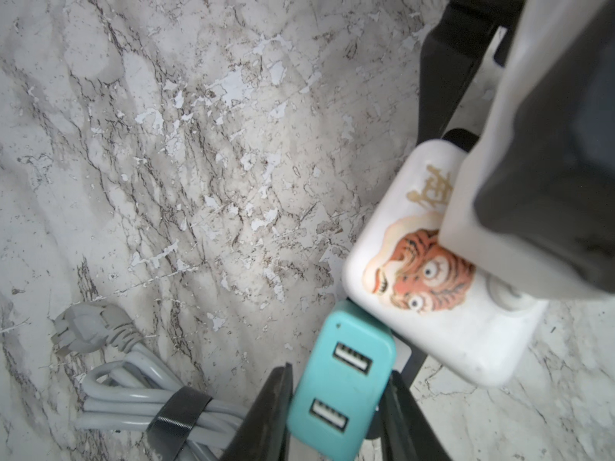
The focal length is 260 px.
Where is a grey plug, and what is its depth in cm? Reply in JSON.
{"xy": [88, 325], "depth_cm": 21.1}
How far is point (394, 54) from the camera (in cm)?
18.1
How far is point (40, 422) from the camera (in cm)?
21.5
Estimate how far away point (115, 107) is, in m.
0.214
